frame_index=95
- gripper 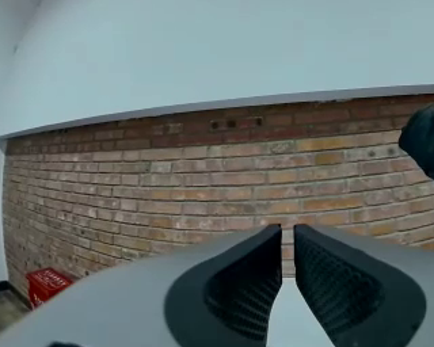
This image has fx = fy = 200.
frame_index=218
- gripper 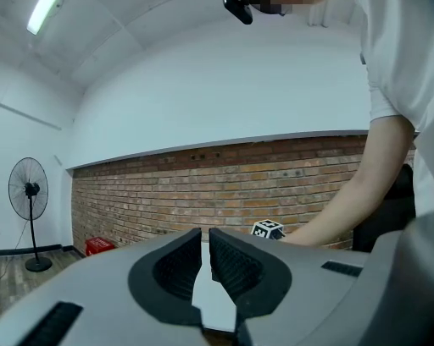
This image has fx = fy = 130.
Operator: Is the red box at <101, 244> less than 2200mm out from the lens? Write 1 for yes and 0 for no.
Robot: 1
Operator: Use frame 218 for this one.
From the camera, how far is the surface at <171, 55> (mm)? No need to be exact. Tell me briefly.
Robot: I'd estimate 990mm.
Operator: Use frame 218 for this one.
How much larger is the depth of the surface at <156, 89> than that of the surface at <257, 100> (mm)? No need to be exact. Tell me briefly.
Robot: By about 185mm.
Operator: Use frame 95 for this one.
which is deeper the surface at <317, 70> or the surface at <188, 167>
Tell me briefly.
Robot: That would be the surface at <188, 167>.
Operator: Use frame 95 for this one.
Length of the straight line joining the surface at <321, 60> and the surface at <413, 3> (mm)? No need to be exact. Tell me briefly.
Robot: ~605mm
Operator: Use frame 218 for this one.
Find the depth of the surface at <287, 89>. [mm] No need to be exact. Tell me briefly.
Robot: 730mm or so.
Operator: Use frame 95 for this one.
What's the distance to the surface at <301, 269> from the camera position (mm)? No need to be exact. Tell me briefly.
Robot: The surface at <301, 269> sits about 102mm away.
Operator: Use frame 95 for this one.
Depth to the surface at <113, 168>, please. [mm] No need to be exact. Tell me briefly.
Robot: Looks like 1054mm.
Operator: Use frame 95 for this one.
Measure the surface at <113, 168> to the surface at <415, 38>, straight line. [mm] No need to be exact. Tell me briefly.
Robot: Approximately 1513mm.
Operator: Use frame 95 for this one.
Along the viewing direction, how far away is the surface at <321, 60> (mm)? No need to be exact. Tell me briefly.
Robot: 585mm, roughly.
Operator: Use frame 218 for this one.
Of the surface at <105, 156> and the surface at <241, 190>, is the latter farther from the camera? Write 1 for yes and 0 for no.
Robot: 0
